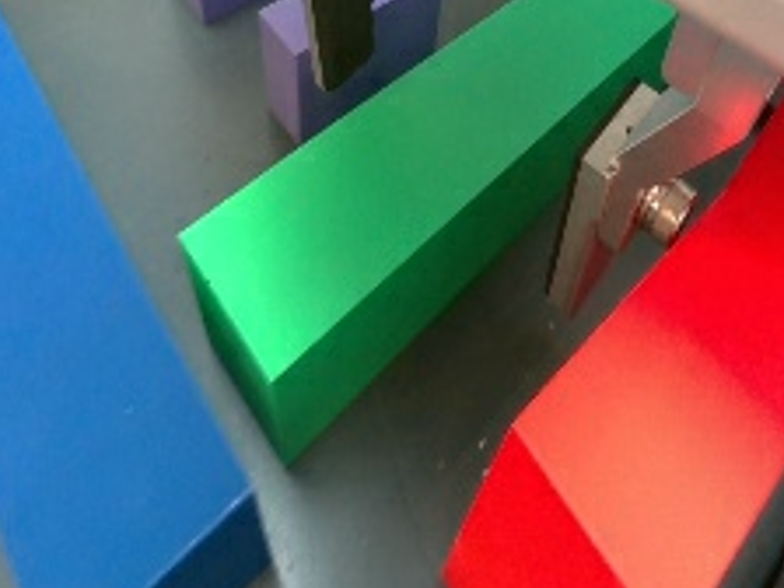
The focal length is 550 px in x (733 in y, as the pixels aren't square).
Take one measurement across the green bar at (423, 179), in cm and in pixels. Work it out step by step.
Real size ≈ 5.7 cm
Opposite edges: (357, 113), (498, 254)
Size in the image = √((498 - 357)² + (254 - 113)²) = 199 px
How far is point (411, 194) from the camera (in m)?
0.138
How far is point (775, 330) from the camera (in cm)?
9.4
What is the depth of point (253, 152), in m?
0.187
